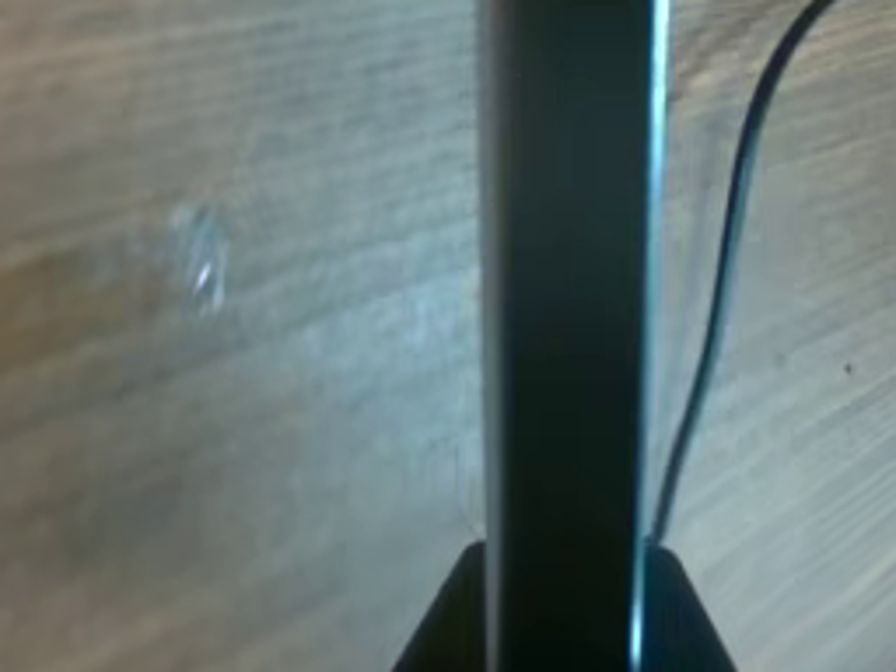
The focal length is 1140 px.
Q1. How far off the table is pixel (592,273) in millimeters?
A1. 103

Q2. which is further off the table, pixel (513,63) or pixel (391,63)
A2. pixel (513,63)

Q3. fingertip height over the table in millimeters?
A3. 90

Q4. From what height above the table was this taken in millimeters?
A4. 137

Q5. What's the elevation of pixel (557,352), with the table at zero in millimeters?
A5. 102

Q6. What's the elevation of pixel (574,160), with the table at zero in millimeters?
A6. 101

